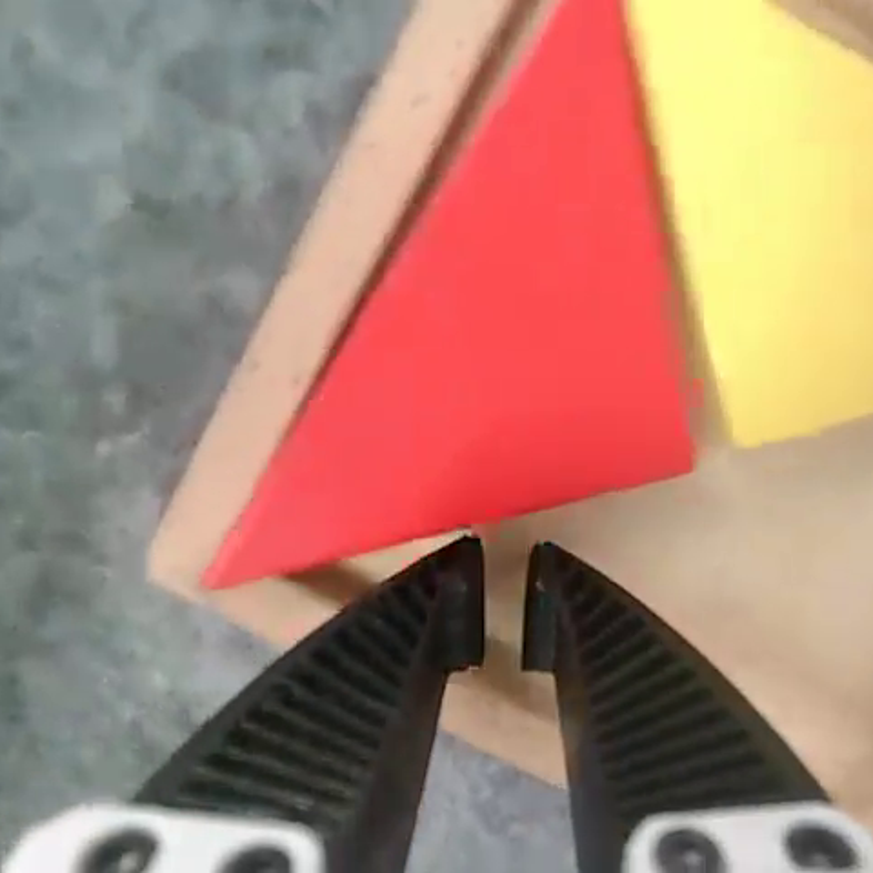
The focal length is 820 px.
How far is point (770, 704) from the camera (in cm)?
12.9
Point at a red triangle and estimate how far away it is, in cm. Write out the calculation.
Pixel: (502, 381)
Opposite edges: (385, 275), (690, 467)
Size in pixels = sqrt((690 - 385)**2 + (467 - 275)**2) = 360 px
Real size ~ 4.9 cm
Distance from the camera = focal length * real size / size in pixels = 820 * 4.9 / 360 = 11.2 cm
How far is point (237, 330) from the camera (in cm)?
12.0
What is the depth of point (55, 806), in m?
0.14
